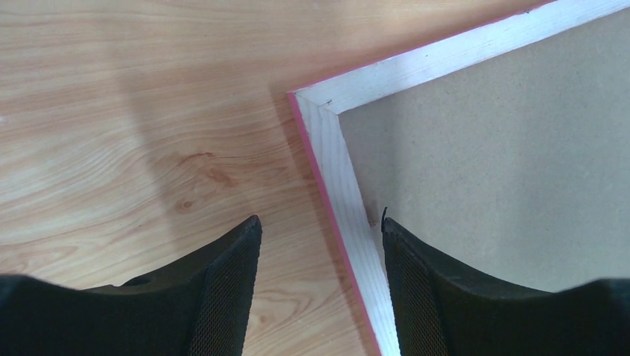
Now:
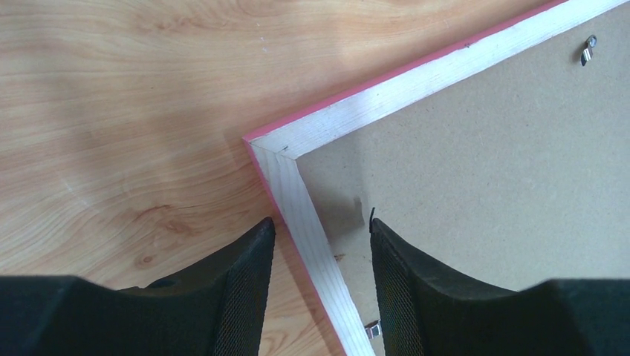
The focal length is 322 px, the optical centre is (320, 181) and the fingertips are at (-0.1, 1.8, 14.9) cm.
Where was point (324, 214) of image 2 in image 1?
[362, 177]
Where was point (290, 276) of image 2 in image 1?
[321, 239]
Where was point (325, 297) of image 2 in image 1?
[355, 265]
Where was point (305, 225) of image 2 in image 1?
[343, 186]
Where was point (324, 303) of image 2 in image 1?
[354, 271]
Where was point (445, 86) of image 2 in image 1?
[498, 53]
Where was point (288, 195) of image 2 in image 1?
[328, 152]
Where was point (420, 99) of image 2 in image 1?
[471, 65]
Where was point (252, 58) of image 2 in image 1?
[303, 14]
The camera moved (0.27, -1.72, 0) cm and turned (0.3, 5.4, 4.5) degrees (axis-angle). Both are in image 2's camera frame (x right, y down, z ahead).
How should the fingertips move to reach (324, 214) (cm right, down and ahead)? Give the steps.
In image 1: (362, 177)
Lens distortion: small
With the camera's turn undone = (362, 177) rotated by (-0.3, -5.4, -4.5) degrees = (331, 177)
Parallax in y = 177 - 214 = -37 px
Pixels from centre = 177 - 181 = -4 px
Depth = (focal length · move down - pixels from centre · move ahead) / parallax = (322 · (-1.72) - (-4) · 0) / (-37) = (-553.84 - 0) / (-37) = -553.84 / (-37) = 15.0 cm
Right of the camera = (x - centre x) · depth / focal length = (324 - 320) · 15.0 / 322 = 0.2 cm
Down from the camera = (y - centre y) · depth / focal length = (214 - 181) · 15.0 / 322 = 1.5 cm
From the fingertips = (right, down, depth) - fingertips = (0.2, 1.5, 15.0) - (-0.1, 1.8, 14.9) = (0.3, -0.3, 0.1) cm
Between the fingers? yes
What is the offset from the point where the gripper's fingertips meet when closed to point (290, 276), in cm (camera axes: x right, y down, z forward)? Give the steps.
In image 1: (321, 239)
Lens distortion: small
With the camera's turn undone = (321, 239) rotated by (-0.3, -5.4, -4.5) degrees = (295, 242)
Parallax in y = 242 - 276 = -34 px
Pixels from centre = 242 - 181 = 61 px
Depth = (focal length · move down - pixels from centre · move ahead) / parallax = (322 · (-1.72) - 61 · 0) / (-34) = (-553.84 - 0) / (-34) = -553.84 / (-34) = 16.3 cm
Right of the camera = (x - centre x) · depth / focal length = (290 - 320) · 16.3 / 322 = -1.5 cm
Down from the camera = (y - centre y) · depth / focal length = (276 - 181) · 16.3 / 322 = 4.8 cm
From the fingertips = (right, down, depth) - fingertips = (-1.5, 4.8, 16.3) - (-0.1, 1.8, 14.9) = (-1.4, 3.0, 1.4) cm
Between the fingers? no
